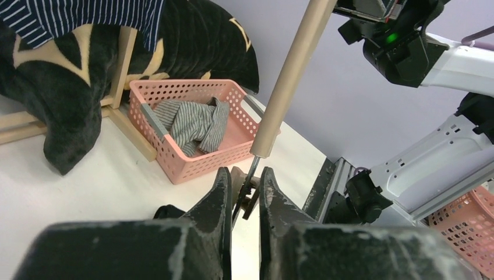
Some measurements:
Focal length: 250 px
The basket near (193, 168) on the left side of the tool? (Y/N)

Y

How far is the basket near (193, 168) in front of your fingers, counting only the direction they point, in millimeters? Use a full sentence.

The approach-axis offset between the TCP and the basket near (193, 168) is 165 millimeters.

